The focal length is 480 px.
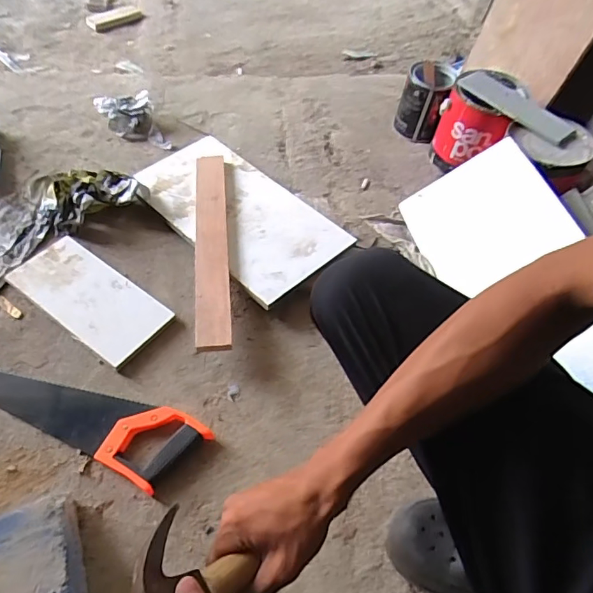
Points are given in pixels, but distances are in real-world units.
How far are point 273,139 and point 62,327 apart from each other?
637mm

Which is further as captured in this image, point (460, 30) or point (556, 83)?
point (460, 30)

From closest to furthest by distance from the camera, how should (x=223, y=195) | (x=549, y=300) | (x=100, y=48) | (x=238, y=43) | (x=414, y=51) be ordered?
(x=549, y=300), (x=223, y=195), (x=100, y=48), (x=238, y=43), (x=414, y=51)

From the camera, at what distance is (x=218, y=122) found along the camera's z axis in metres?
1.125

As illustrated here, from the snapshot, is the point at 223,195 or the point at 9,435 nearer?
the point at 9,435

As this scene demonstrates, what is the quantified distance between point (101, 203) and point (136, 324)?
26.9 centimetres

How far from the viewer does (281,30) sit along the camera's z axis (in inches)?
58.47

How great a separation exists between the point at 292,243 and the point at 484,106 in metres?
0.479

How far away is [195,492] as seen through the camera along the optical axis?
2.052 feet

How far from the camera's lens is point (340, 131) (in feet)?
3.815

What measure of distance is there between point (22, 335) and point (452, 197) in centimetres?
81.2

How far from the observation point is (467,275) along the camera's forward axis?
0.912 m

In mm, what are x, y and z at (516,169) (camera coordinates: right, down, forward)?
(388, -220, 924)

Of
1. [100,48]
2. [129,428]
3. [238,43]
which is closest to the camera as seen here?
[129,428]

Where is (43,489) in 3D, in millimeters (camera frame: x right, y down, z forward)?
(-346, 264, 602)

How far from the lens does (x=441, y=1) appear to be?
1.807 m

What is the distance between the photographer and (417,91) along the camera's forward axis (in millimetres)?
1112

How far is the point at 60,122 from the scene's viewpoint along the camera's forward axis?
3.477ft

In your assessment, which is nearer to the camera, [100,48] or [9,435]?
[9,435]

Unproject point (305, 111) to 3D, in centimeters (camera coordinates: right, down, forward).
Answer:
(1.3, -42.8, 119.5)

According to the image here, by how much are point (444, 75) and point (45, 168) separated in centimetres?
86.9

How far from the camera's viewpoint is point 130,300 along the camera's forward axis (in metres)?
0.793

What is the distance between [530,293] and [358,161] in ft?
2.588
